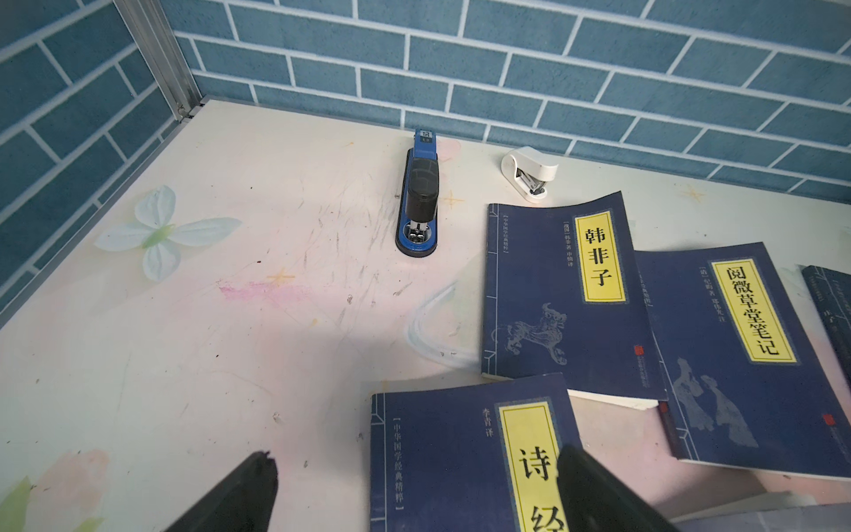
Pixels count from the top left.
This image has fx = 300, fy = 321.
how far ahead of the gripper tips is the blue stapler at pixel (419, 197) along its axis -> 7.5 inches
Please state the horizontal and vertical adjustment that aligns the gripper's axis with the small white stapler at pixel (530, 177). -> right 5.1 inches; up 1.4 inches
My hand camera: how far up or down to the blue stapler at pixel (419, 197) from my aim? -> up 1.4 inches
